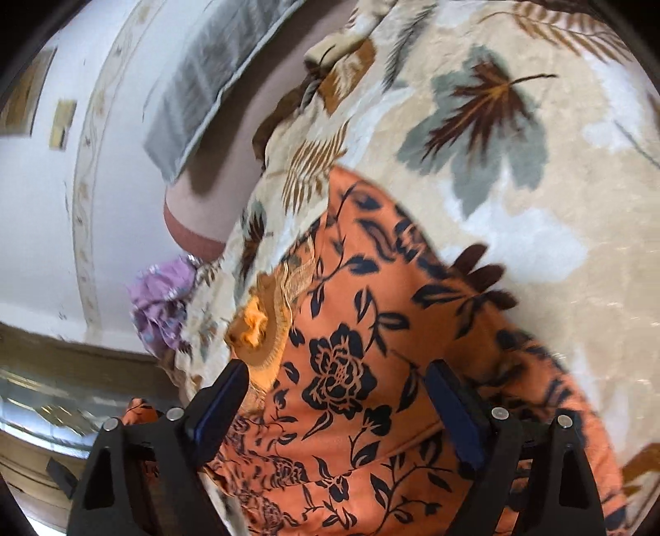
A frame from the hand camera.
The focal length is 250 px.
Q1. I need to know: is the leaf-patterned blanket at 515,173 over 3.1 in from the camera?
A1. yep

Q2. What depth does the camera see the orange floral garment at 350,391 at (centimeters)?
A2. Roughly 17.4 cm.

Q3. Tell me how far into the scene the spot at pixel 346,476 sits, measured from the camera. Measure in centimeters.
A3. Its depth is about 16.5 cm.

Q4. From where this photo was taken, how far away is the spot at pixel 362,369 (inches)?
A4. About 6.7 in from the camera.

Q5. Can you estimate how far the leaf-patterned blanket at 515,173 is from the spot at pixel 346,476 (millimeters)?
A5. Looks like 250 mm.

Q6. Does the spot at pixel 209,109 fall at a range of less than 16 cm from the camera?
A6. nope

